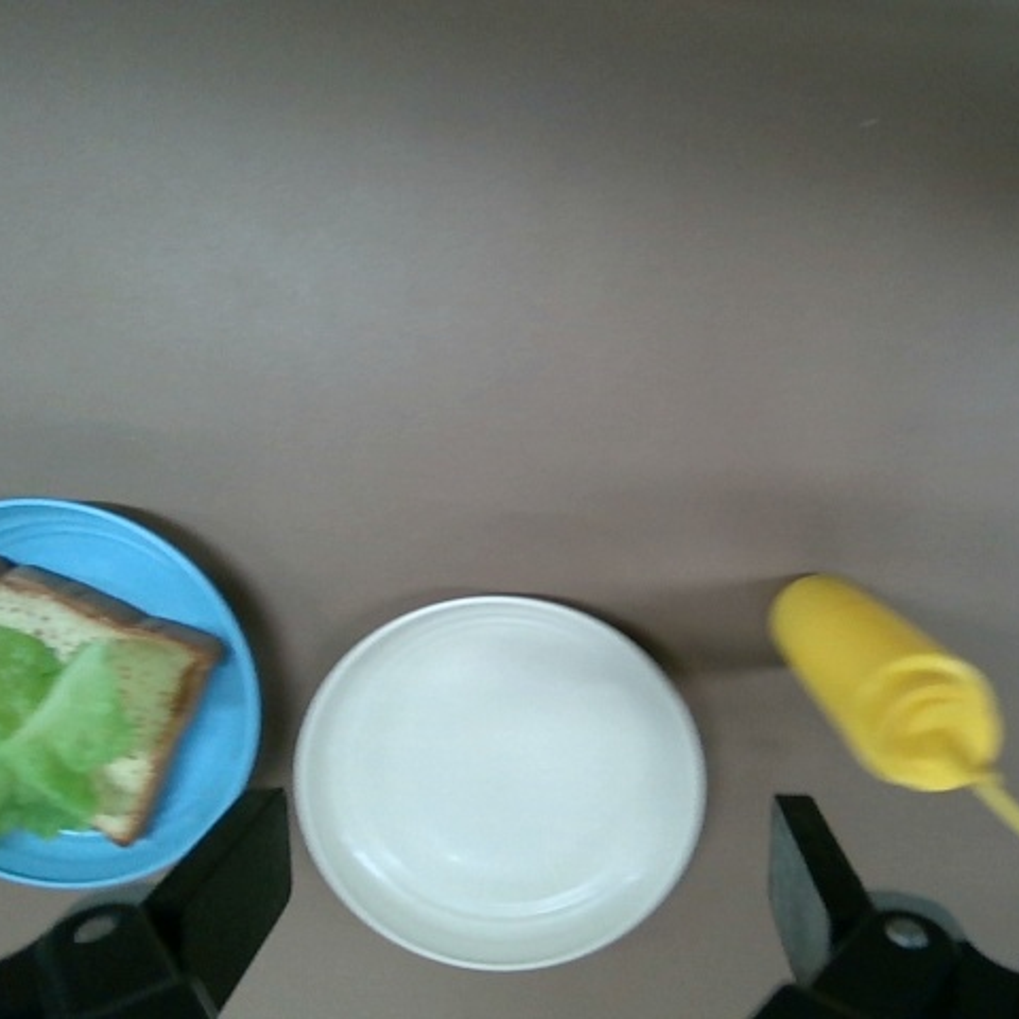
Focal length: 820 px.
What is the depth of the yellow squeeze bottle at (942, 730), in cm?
27.7
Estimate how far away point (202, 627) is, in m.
0.41
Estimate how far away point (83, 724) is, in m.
0.39
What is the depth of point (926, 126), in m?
0.38
